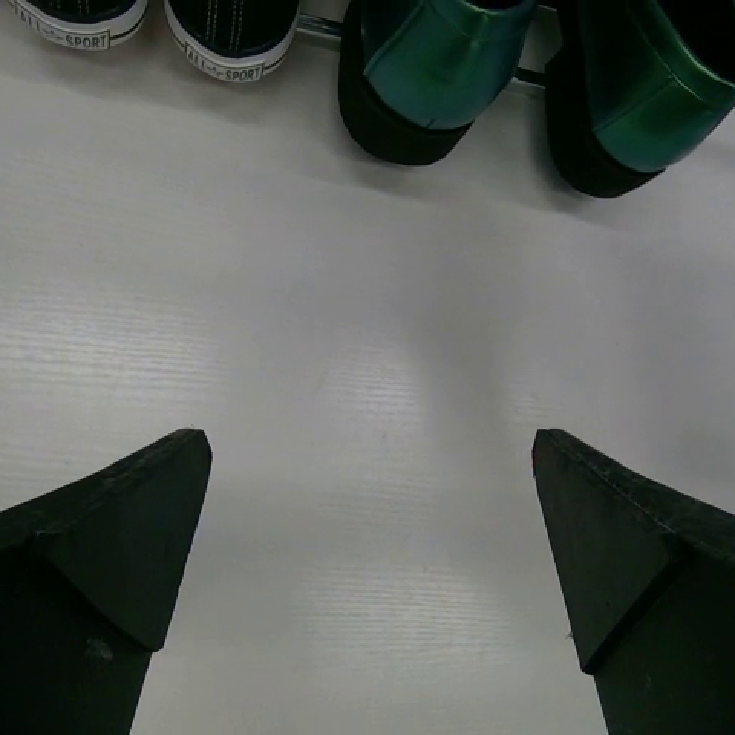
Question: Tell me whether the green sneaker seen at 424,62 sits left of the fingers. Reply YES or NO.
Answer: NO.

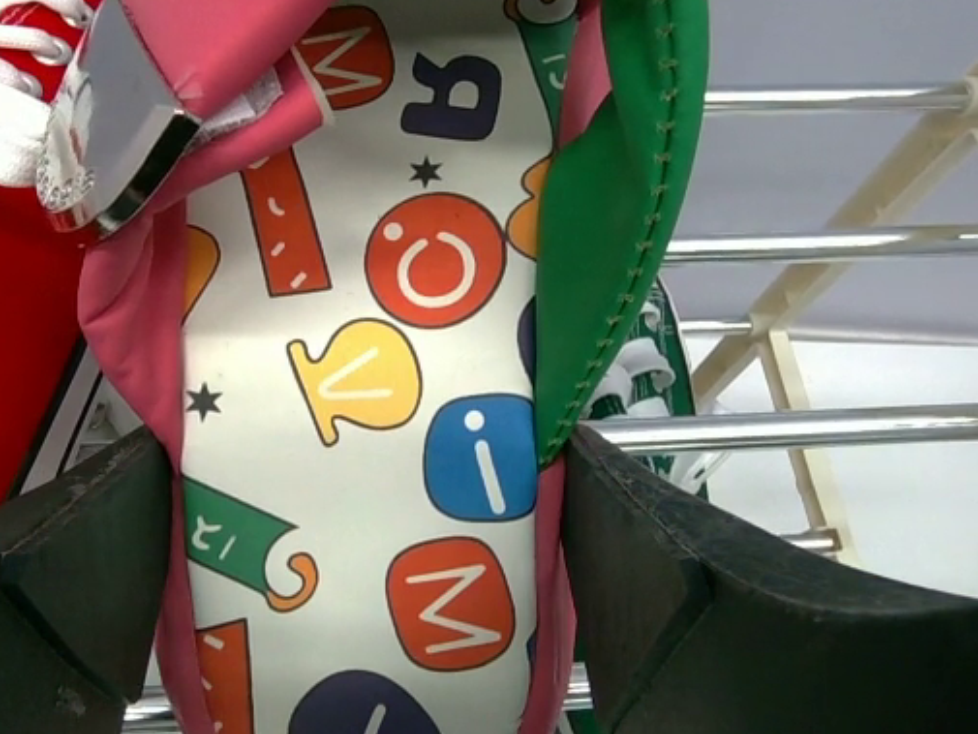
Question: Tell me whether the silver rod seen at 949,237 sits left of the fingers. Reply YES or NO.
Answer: NO.

